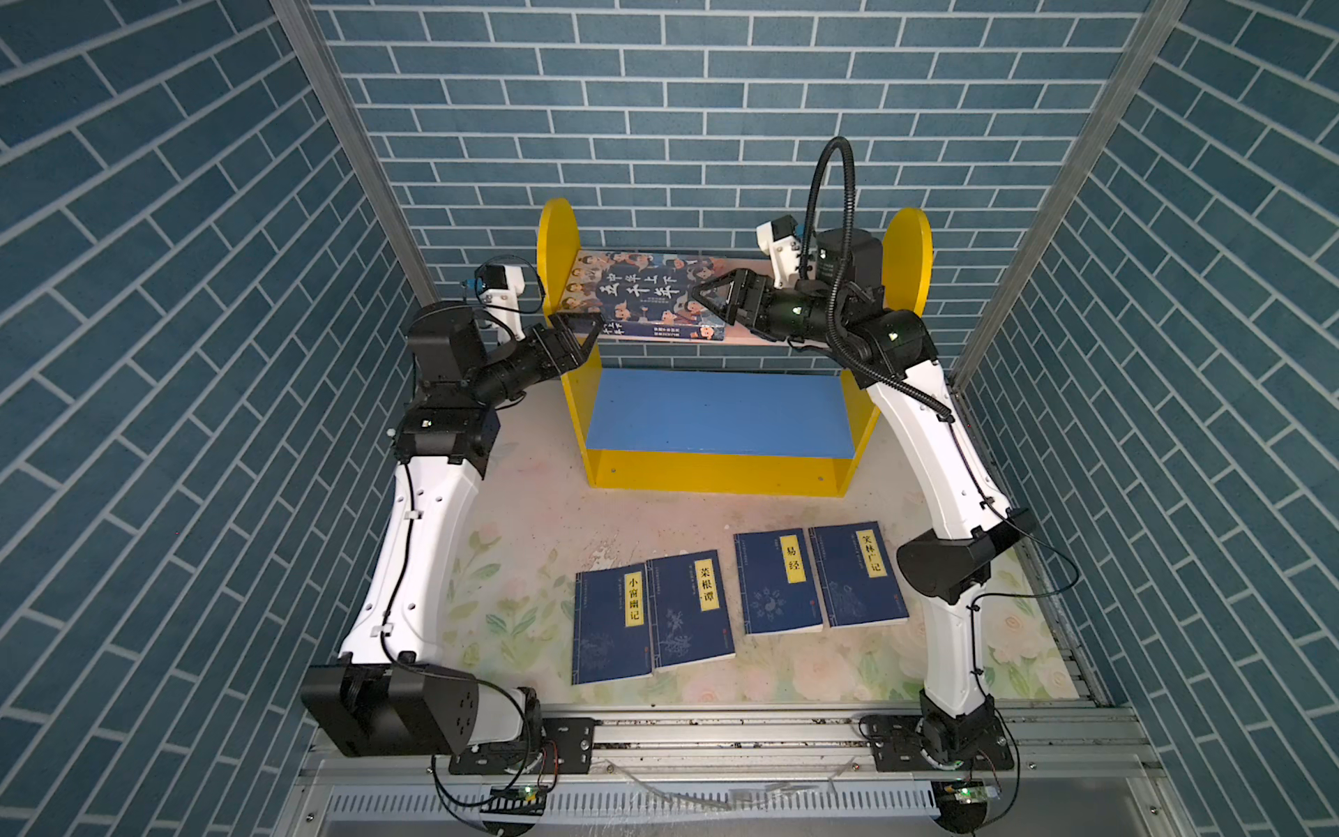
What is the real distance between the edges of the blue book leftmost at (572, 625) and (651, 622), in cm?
13.4
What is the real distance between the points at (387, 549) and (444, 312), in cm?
21.9
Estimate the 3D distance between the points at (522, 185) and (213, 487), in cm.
65.2
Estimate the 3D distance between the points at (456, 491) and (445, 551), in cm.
5.4
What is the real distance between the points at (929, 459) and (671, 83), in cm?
68.8
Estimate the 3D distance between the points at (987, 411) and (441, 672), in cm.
118.9
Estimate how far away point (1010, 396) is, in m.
1.09
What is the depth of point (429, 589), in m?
0.43
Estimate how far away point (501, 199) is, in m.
0.94
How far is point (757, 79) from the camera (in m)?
0.79
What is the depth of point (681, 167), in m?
0.90
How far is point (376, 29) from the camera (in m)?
0.75
